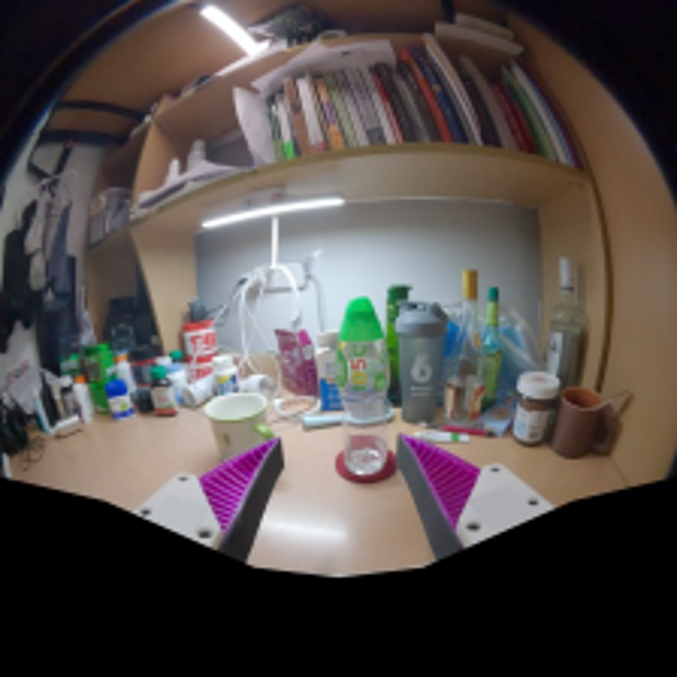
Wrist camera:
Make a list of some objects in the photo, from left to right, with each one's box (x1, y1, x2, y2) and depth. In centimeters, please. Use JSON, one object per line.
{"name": "red and white container", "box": [184, 320, 218, 384], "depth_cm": 64.2}
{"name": "white mug", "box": [202, 393, 275, 459], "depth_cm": 31.4}
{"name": "pink package", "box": [275, 329, 317, 396], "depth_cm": 57.8}
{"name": "red coaster", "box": [335, 450, 396, 484], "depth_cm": 33.1}
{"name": "gray shaker bottle", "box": [396, 299, 447, 423], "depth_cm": 41.6}

